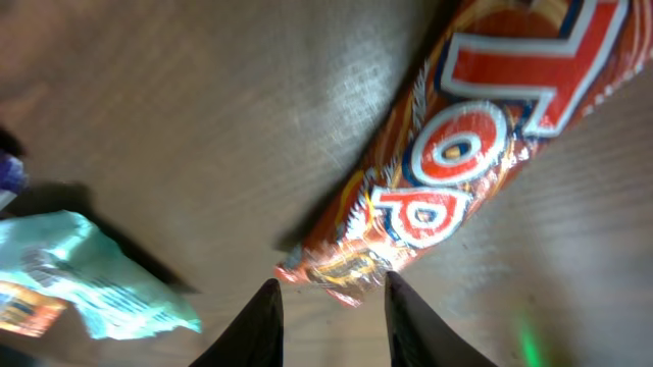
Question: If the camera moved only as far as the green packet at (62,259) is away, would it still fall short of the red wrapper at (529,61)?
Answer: No.

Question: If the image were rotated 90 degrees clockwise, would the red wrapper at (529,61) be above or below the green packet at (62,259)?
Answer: Below.

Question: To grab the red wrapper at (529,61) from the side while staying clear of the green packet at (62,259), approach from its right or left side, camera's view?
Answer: Right.

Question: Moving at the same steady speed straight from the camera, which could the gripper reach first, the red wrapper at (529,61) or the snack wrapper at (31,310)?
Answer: The red wrapper.

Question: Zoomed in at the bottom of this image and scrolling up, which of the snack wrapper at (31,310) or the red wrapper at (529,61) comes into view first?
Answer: The snack wrapper.

